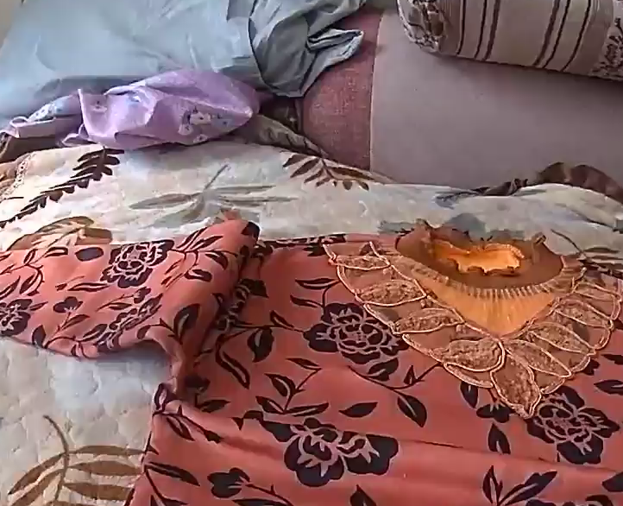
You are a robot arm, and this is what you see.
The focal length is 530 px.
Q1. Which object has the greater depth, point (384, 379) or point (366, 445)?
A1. point (384, 379)

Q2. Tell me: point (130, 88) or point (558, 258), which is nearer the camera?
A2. point (558, 258)

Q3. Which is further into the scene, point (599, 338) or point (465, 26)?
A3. point (465, 26)

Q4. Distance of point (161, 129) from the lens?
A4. 0.62 m

